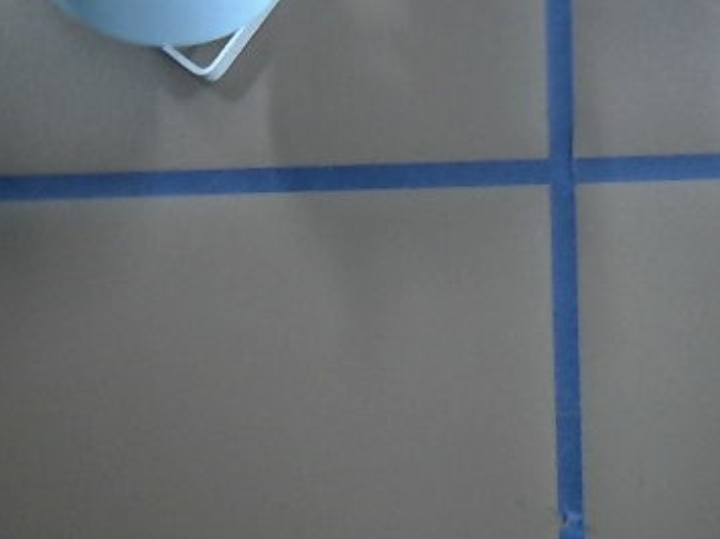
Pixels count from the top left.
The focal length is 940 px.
<question>depth from camera for pixel 59,201
In centimetres, please. Leave out the unit.</question>
<answer>36.6</answer>
<question>Pixel 374,282 is how far from the camera? In centimetres, please. Leave out the unit.</question>
<answer>35.9</answer>
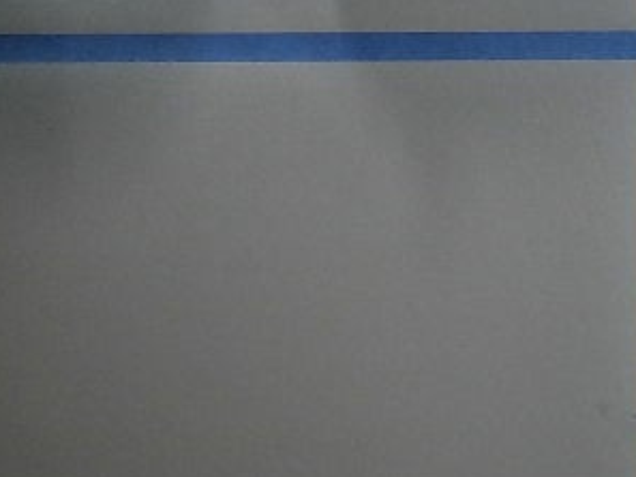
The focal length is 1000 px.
<question>depth from camera for pixel 202,208
In centimetres, please. Leave out the unit.</question>
<answer>35.1</answer>
<question>Pixel 369,351 is how far from the camera? In centimetres, please. Leave out the unit.</question>
<answer>34.7</answer>
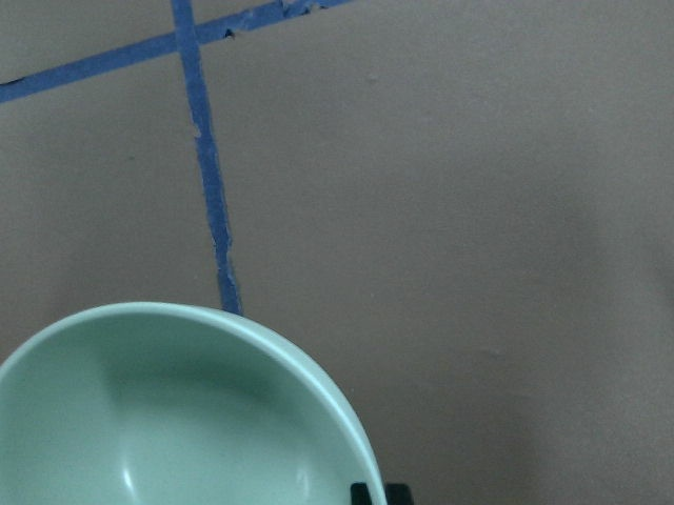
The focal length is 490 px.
<question>depth from camera for pixel 642,38
In centimetres, please. Leave out the unit.</question>
<answer>19.3</answer>
<question>Pixel 526,239 is how far from the camera? In centimetres, please. Leave out the unit.</question>
<answer>19.8</answer>
